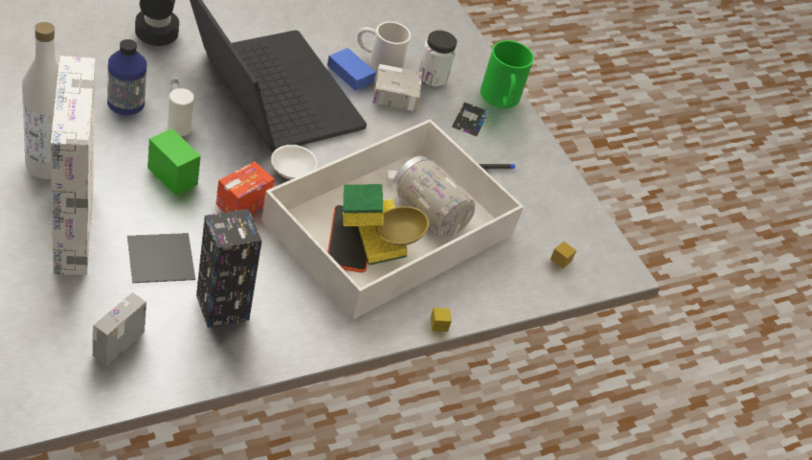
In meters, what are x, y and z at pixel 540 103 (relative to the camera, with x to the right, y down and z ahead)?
(0.420, -0.394, 3.906)

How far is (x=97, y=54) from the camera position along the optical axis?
7.900ft

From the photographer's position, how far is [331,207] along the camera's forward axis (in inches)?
88.33

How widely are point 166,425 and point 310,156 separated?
0.89 metres

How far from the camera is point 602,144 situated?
3830mm

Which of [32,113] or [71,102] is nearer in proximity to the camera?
[71,102]

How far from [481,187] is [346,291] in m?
0.38

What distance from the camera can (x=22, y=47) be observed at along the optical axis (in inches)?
93.72

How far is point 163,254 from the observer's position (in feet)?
6.87

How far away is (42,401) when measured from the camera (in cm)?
186.1

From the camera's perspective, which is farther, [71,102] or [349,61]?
[349,61]

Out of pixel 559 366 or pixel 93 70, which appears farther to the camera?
pixel 559 366

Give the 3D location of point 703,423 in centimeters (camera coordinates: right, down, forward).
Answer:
(75.2, 48.8, 316.0)

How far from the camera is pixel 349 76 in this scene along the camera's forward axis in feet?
8.10

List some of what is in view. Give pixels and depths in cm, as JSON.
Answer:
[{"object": "bottle", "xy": [126, 80], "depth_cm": 224.8}]

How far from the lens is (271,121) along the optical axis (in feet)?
7.72

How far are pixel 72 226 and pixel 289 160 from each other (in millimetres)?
483

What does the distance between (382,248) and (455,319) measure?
0.17 meters
